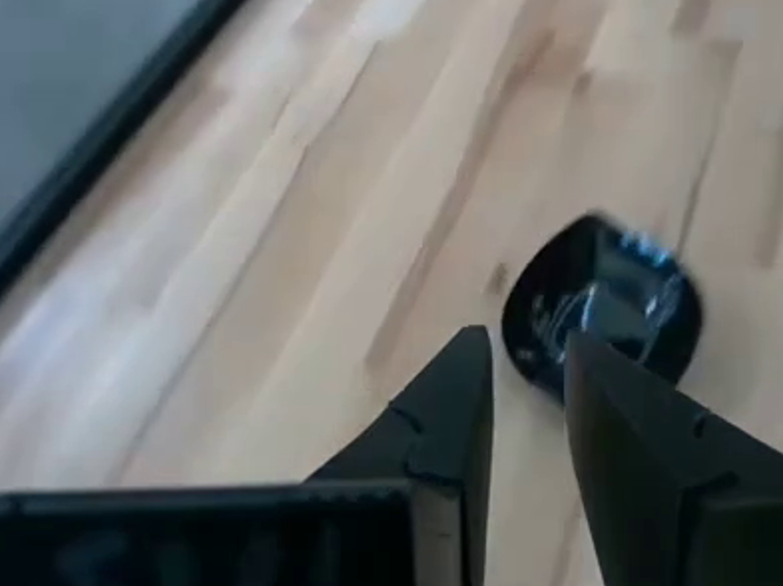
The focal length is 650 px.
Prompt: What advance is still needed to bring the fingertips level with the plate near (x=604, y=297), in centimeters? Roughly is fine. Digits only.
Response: 15

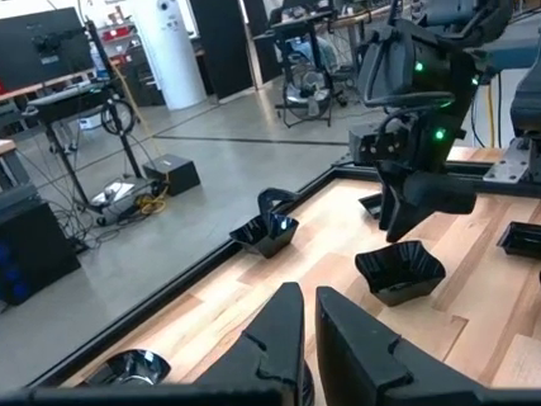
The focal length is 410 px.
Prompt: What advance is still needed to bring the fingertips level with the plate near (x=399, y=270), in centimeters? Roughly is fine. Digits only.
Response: 35

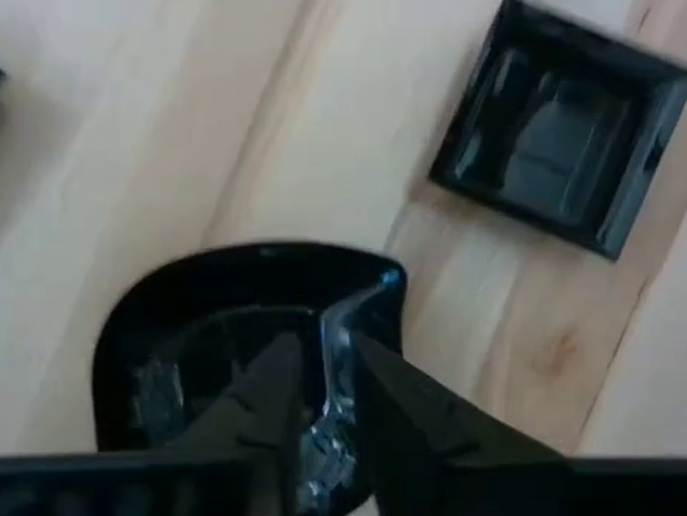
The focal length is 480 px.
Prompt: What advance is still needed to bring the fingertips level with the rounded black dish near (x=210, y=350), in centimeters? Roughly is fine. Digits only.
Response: 3

